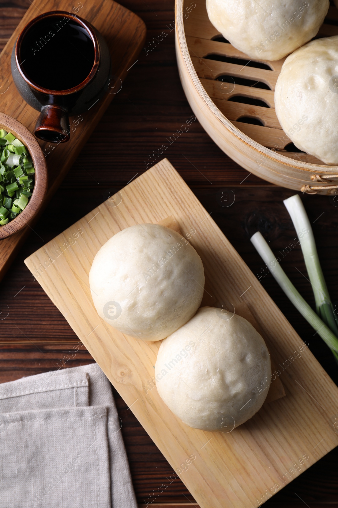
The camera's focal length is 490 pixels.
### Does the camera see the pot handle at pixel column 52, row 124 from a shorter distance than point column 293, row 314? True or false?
True.

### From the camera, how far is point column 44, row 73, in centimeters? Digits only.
37.8

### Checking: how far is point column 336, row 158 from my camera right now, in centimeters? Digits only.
37.4

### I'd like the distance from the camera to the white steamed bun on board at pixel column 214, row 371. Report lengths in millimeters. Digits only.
367

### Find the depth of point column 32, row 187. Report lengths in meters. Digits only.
0.391

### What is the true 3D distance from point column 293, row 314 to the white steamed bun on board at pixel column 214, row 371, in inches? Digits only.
4.6

